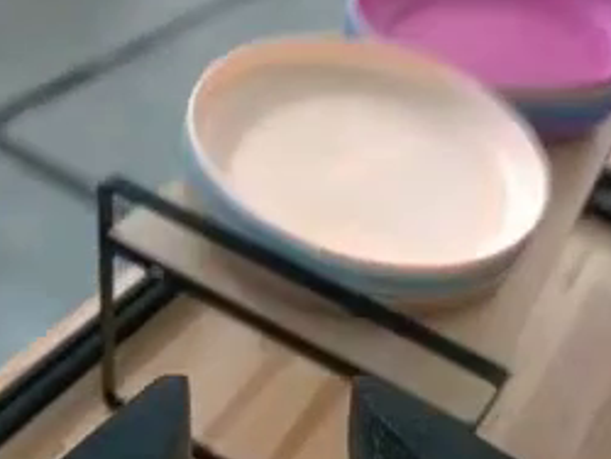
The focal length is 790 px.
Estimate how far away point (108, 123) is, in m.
2.325
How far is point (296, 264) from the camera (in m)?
0.350
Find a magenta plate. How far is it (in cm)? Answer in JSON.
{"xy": [531, 25], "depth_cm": 55.7}
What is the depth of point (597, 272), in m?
0.656
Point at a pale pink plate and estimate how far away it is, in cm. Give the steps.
Pixel: (367, 159)
Edge pixels: (197, 90), (531, 227)
Size in the image = √((531 - 197)² + (227 - 90)²) = 361 px
Physical size ≈ 18.0 cm
Distance from the camera = focal length × physical size / size in the image = 790 × 18.0 / 361 = 39.4 cm
